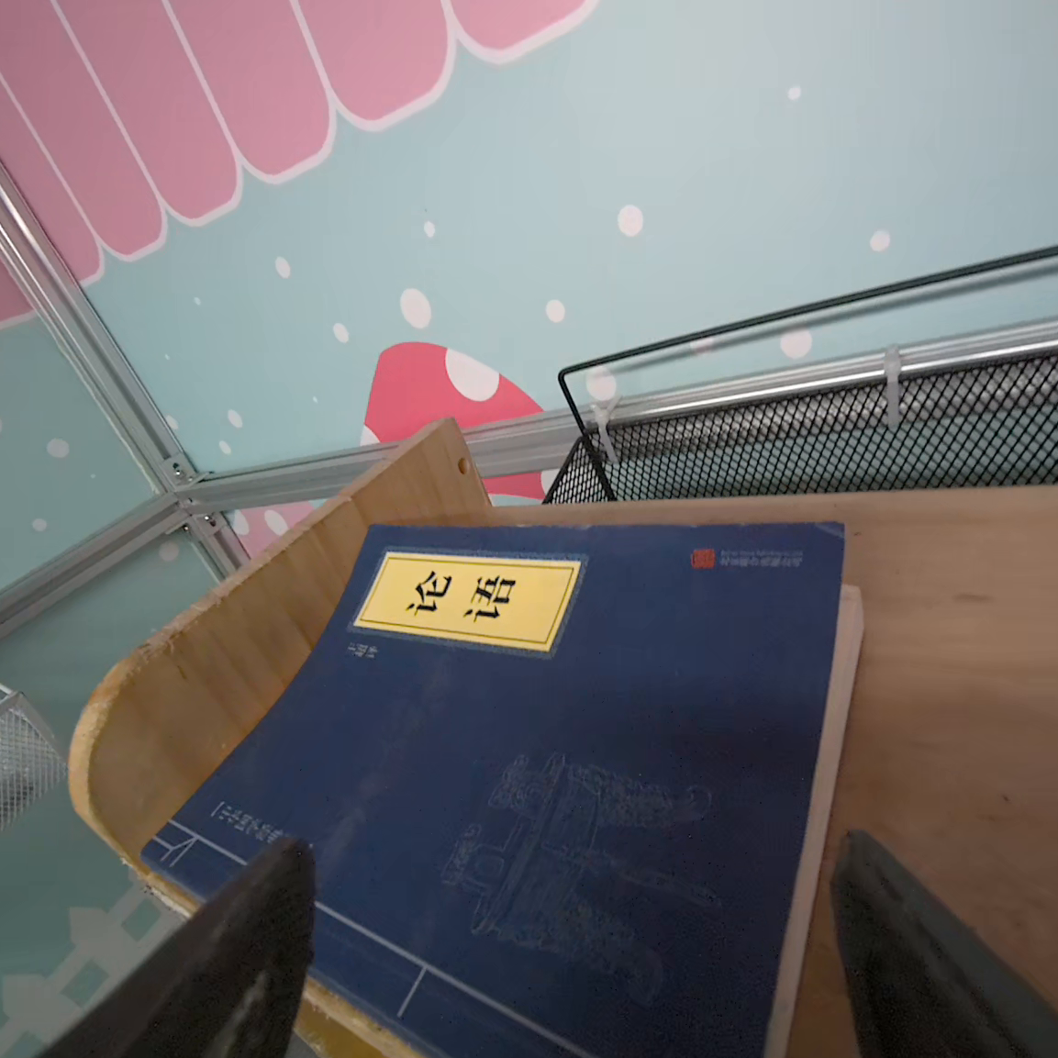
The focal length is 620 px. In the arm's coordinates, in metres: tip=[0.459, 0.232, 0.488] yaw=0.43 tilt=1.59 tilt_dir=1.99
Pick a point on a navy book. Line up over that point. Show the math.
Navy book: pixel (563, 762)
Spot straight below the gripper: (626, 1013)
Gap right in the image: about -0.009 m
Gap up in the image: about 0.050 m
Image right, in the arm's axes = (cos(yaw), sin(yaw)) = (cos(0.43), sin(0.43)) = (0.909, 0.417)
Image up, in the arm's axes = (-sin(yaw), cos(yaw)) = (-0.417, 0.909)
Move = gap right * image right + gap up * image up = -0.009 * (0.909, 0.417) + 0.050 * (-0.417, 0.909) = (-0.029, 0.042) m
Goal = tip + move = (0.459, 0.232) + (-0.029, 0.042) = (0.430, 0.274) m
Distance to move = sqrt((-0.029)^2 + 0.042^2) = 0.051 m
Already lined up (within 0.02 m)? 0.051 >= 0.02, so no
